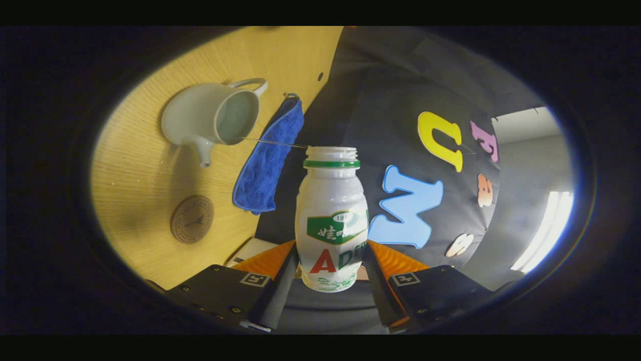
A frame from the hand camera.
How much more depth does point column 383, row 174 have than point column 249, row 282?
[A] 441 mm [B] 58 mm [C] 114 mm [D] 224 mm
[A] 441 mm
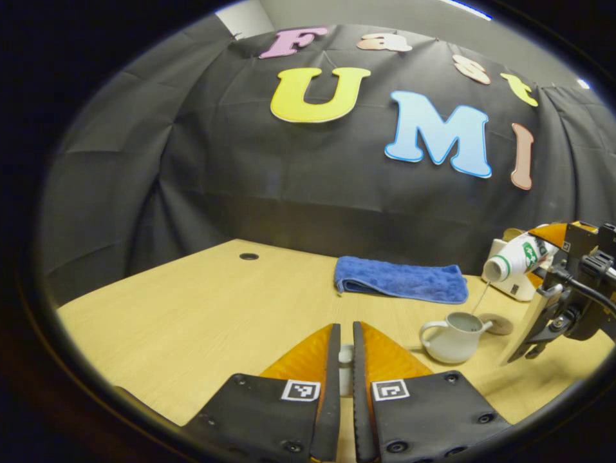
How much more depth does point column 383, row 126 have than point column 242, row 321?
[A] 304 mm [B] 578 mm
[A] 304 mm
